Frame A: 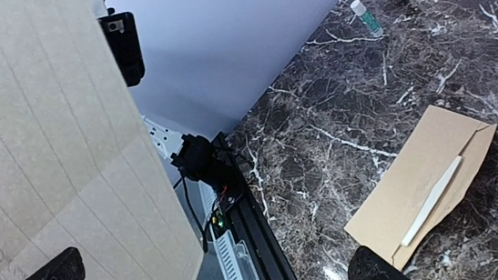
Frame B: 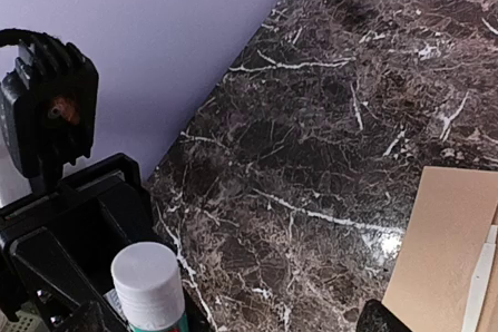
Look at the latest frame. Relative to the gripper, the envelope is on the right.
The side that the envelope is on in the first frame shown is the right.
